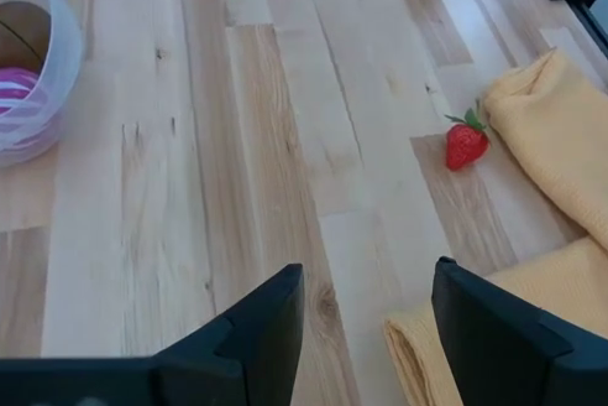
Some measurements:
Operator: With the picture turned half a revolution, where would the small red toy strawberry at (466, 138) lie relative to the gripper, left or right?
Robot: left
Operator: Seen from the camera, to align the gripper with the small red toy strawberry at (466, 138), should I move the gripper right or left?
Robot: right
Operator: Sorting detections by x ascending, would the yellow cloth at (578, 284) come before or after an object sitting exactly at the image centre?
Robot: after
